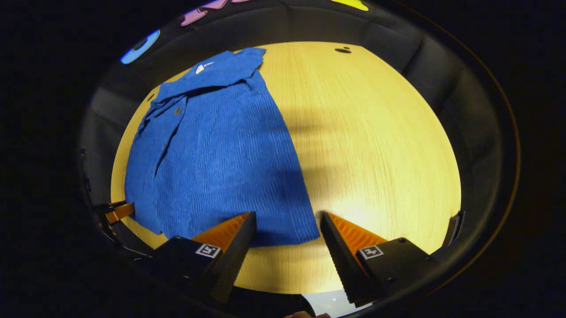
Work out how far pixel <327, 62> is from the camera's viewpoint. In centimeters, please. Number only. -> 27.0
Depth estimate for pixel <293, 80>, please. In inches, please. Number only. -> 9.7
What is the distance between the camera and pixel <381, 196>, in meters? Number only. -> 0.157
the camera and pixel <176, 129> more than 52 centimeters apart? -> No
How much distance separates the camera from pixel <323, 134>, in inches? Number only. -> 7.9
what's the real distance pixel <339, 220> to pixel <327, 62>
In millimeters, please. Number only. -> 400
